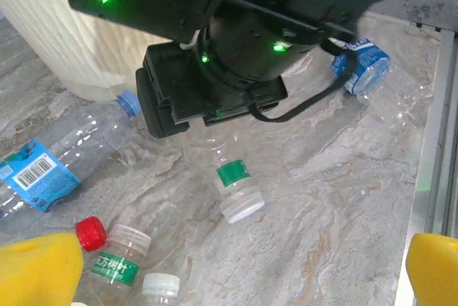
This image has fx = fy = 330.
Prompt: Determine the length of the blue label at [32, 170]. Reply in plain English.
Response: A ruler laid along the blue label at [32, 170] would read about 0.067 m.

